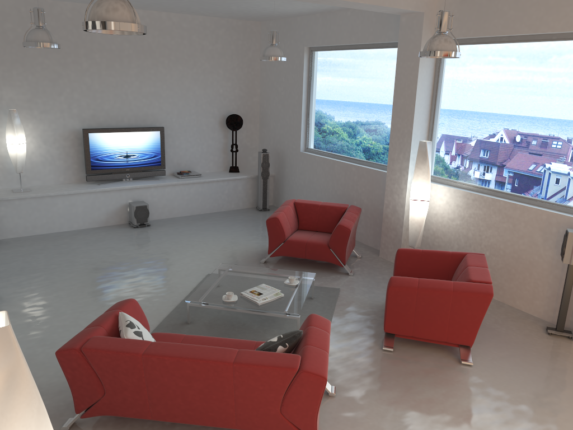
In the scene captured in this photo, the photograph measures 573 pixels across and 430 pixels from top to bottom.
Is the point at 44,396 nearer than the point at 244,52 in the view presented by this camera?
Yes

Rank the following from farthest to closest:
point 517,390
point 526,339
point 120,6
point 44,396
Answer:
point 526,339
point 517,390
point 44,396
point 120,6

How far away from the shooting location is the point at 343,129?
8093 mm

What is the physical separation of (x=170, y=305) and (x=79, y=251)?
2.36m

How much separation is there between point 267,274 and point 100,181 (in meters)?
4.30

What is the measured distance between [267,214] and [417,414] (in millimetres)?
5866

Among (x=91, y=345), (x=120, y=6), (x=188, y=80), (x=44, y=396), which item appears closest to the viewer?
(x=120, y=6)

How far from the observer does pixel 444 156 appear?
21.2 feet

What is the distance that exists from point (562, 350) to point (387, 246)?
2717mm

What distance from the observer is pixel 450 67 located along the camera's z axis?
245 inches

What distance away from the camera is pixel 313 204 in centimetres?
718

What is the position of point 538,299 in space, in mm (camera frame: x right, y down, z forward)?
(2781, 937, 5487)

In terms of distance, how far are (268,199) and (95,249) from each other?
3.47 meters

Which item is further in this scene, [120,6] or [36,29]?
[36,29]

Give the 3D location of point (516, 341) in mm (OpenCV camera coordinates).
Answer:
(2306, 1267, 4981)

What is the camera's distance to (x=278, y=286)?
212 inches

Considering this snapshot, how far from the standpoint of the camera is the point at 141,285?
19.7ft

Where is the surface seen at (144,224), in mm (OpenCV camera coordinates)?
(-2383, 155, 8304)

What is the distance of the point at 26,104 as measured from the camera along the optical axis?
773cm

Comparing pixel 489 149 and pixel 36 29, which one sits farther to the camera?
pixel 489 149

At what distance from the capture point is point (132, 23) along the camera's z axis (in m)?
3.00

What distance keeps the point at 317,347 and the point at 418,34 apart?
4449 millimetres

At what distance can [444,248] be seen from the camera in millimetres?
6488
